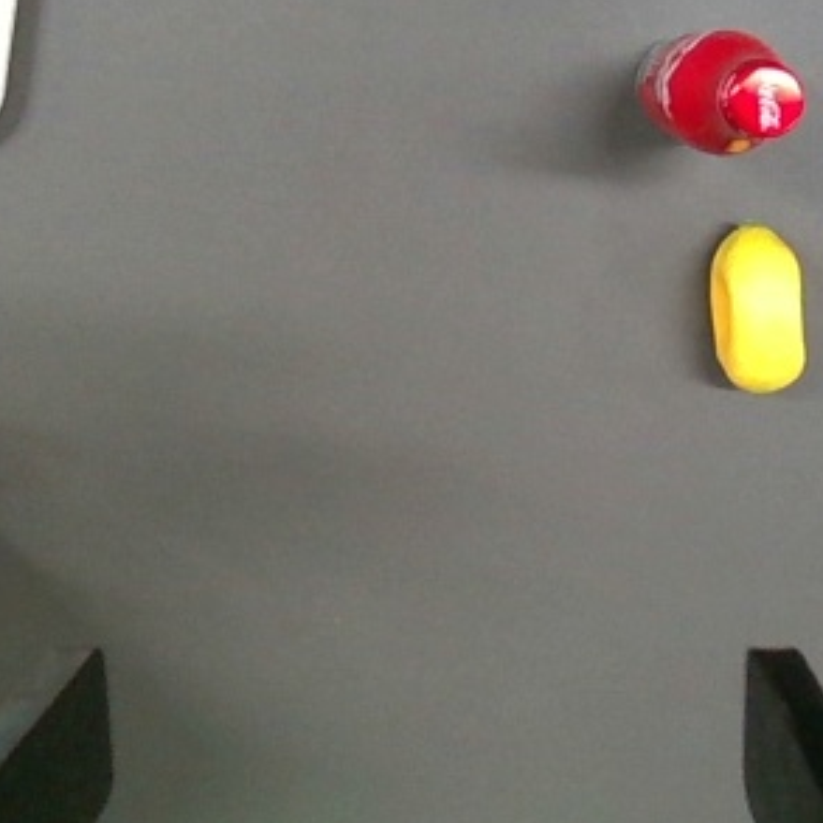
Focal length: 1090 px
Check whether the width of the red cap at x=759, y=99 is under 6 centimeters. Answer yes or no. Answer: Yes.
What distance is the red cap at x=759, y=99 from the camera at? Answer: 0.376 meters.
